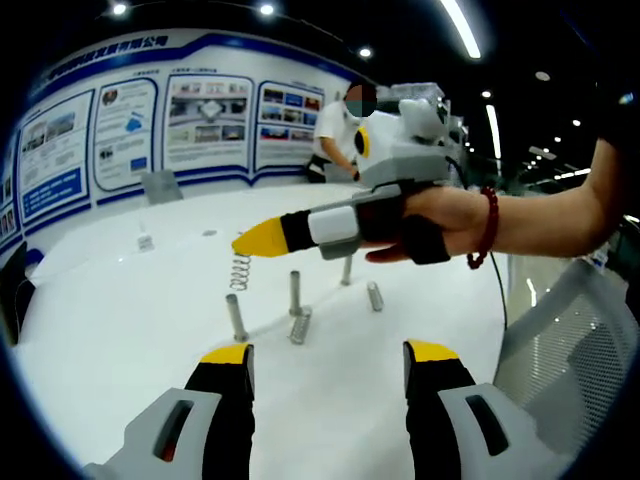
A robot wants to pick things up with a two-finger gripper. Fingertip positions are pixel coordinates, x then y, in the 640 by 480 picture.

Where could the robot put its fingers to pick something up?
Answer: [[356, 299], [392, 299]]

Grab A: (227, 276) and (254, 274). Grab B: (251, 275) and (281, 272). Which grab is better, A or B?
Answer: A

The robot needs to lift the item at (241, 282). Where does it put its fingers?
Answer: [[226, 279], [251, 278]]

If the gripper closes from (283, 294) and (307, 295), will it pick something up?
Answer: Yes

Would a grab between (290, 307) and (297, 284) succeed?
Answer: Yes

